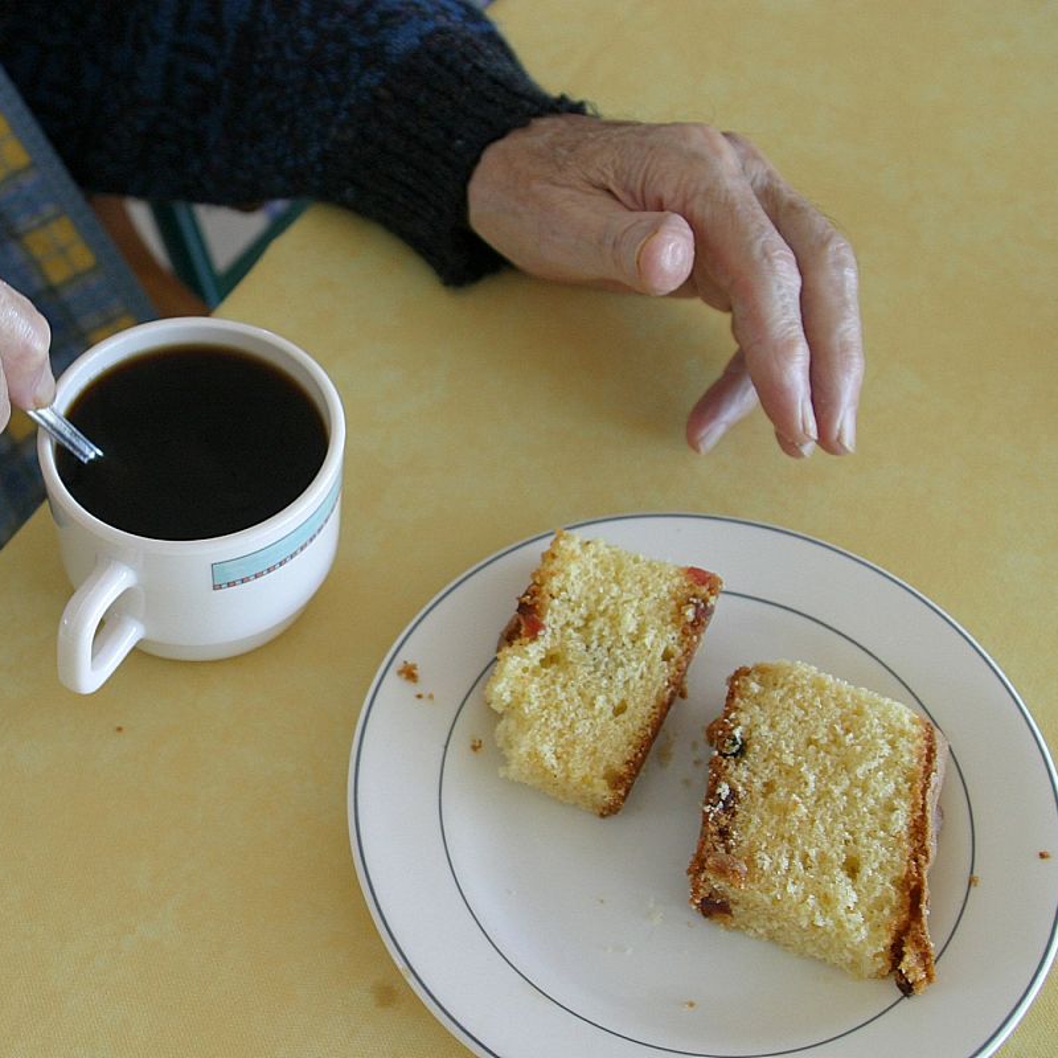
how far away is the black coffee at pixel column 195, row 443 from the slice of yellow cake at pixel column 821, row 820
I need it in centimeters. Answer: In the real scene, the slice of yellow cake at pixel column 821, row 820 and the black coffee at pixel column 195, row 443 are separated by 18.9 centimeters, point to point.
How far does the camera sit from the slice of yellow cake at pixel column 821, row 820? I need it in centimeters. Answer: The camera is separated from the slice of yellow cake at pixel column 821, row 820 by 44.0 centimeters.
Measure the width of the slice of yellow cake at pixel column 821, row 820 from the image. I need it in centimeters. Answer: The real width of the slice of yellow cake at pixel column 821, row 820 is roughly 6.5 centimeters.
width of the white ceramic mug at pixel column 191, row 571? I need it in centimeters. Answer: The real-world width of the white ceramic mug at pixel column 191, row 571 is close to 8.0 centimeters.
